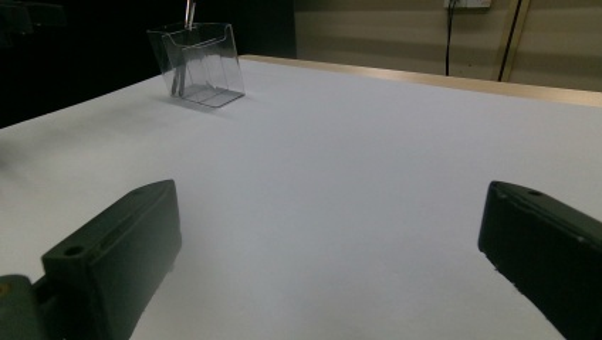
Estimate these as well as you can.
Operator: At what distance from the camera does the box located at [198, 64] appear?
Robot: approximately 0.406m
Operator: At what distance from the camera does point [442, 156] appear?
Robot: approximately 0.280m
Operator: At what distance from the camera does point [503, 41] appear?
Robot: approximately 1.220m
